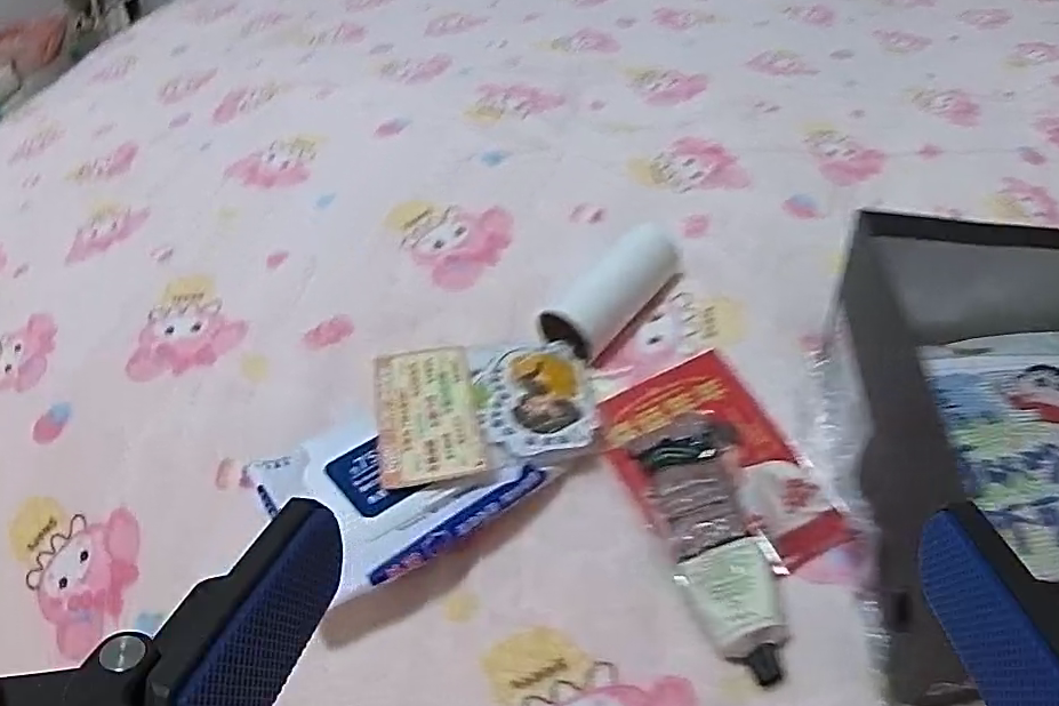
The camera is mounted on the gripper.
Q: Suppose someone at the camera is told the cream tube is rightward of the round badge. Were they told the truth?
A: yes
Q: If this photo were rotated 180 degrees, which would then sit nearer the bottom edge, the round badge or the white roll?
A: the white roll
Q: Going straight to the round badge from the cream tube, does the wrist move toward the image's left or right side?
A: left
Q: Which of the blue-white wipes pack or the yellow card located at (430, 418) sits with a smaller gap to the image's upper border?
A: the yellow card
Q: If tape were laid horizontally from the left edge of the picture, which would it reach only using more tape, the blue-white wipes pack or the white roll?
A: the white roll
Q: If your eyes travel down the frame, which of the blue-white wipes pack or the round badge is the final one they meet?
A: the blue-white wipes pack
